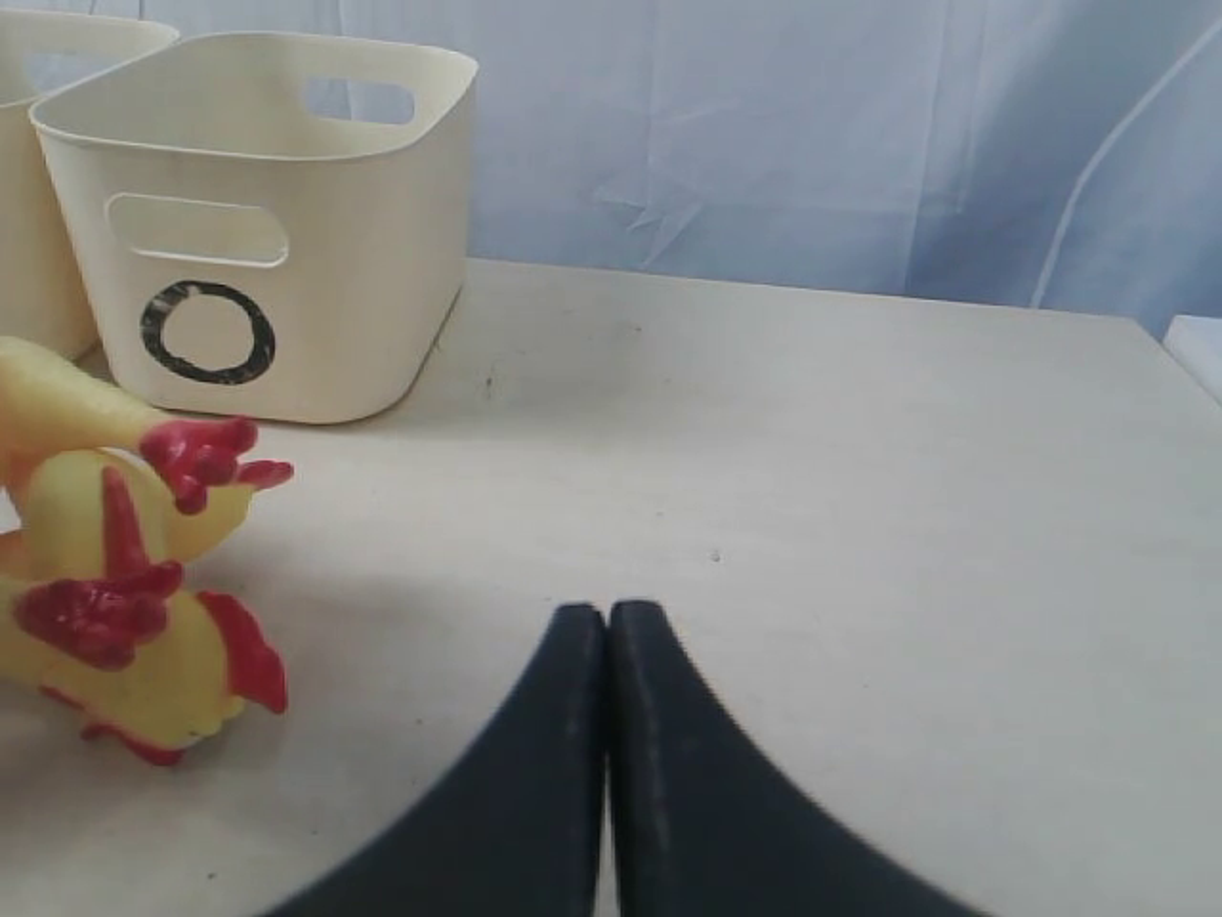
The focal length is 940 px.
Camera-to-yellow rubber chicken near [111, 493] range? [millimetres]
282 mm
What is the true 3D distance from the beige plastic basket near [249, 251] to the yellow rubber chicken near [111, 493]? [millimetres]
190 mm
